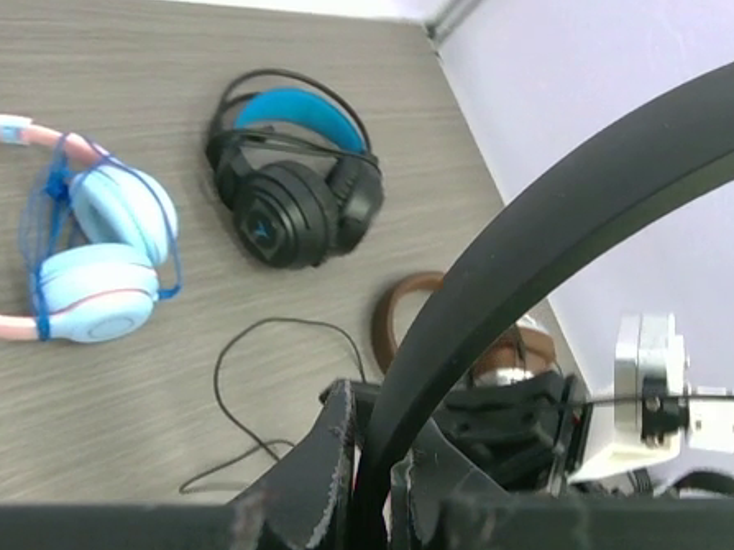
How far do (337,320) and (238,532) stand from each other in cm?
62.5

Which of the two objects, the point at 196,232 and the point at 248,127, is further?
the point at 248,127

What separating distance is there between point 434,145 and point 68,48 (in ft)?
1.431

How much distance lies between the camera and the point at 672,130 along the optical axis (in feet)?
0.262

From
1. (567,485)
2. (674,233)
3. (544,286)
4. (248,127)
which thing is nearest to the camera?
(544,286)

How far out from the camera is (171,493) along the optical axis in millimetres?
502

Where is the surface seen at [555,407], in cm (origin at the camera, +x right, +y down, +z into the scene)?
(8.8, 6.2, 29.4)

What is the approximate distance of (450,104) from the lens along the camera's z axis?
0.909 m

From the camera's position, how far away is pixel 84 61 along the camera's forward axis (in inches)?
24.36

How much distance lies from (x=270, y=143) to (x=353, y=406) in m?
0.529

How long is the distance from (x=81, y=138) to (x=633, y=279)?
64.7cm

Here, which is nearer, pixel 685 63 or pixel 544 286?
pixel 544 286

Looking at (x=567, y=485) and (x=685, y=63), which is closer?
(x=567, y=485)

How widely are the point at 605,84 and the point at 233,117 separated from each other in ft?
1.506

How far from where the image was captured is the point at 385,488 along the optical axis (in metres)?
0.100

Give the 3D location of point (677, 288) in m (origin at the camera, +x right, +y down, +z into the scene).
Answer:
(0.380, 0.016, 0.772)

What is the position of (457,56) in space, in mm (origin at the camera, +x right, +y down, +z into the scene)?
(134, -321, 967)

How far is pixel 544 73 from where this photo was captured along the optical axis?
0.866 meters

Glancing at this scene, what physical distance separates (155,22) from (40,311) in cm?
36.5

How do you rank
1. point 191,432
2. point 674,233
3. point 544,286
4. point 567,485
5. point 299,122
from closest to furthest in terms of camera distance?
point 544,286, point 567,485, point 191,432, point 299,122, point 674,233

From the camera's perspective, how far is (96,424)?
0.494 metres

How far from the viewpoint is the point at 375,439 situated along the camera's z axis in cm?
10.2

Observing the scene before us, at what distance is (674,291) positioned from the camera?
30.55 inches
